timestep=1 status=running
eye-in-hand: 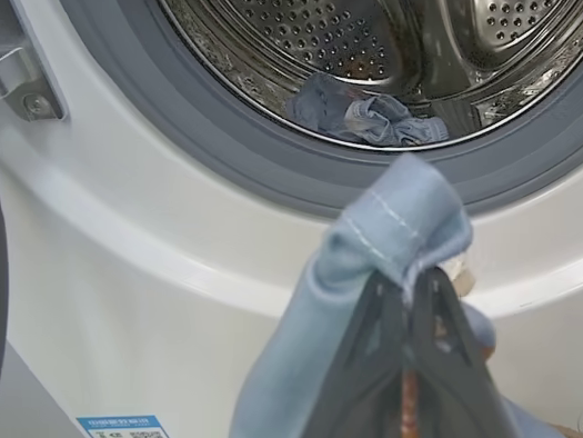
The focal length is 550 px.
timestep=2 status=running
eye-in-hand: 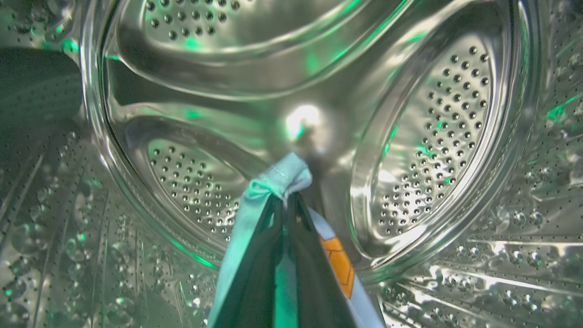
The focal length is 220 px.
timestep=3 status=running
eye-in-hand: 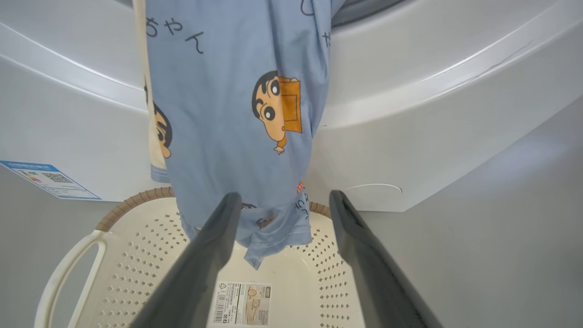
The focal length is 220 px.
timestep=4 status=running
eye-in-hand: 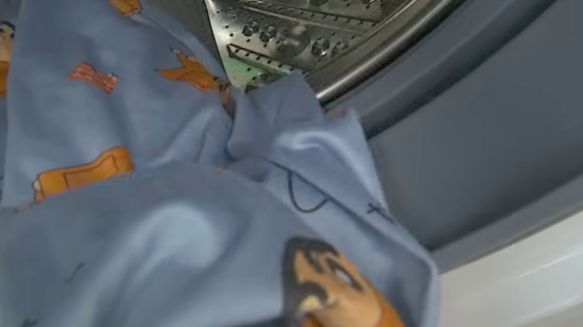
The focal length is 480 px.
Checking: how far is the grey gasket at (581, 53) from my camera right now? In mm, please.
130 millimetres

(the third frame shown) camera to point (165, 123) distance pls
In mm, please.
140 millimetres

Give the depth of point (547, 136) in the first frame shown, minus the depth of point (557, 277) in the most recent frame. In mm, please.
87 millimetres

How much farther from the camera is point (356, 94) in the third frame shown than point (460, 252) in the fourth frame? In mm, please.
43 millimetres

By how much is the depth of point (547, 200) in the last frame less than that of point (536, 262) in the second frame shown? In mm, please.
88 millimetres

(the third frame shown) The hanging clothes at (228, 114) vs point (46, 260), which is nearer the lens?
the hanging clothes at (228, 114)

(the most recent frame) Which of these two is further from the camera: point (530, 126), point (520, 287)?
point (520, 287)

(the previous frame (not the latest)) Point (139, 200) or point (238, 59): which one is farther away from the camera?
point (139, 200)

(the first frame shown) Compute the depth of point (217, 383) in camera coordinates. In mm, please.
435 millimetres

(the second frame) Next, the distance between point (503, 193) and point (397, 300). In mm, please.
203 millimetres

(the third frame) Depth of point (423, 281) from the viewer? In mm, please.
360 millimetres

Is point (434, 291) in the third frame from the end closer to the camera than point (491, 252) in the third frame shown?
yes

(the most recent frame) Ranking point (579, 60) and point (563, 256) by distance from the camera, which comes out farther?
point (563, 256)

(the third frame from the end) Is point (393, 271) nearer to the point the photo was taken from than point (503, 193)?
no

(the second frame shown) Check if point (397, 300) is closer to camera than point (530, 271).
no

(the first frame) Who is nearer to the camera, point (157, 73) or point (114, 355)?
point (157, 73)

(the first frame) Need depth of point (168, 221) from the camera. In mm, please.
366 millimetres

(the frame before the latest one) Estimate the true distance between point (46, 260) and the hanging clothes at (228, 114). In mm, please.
418 millimetres

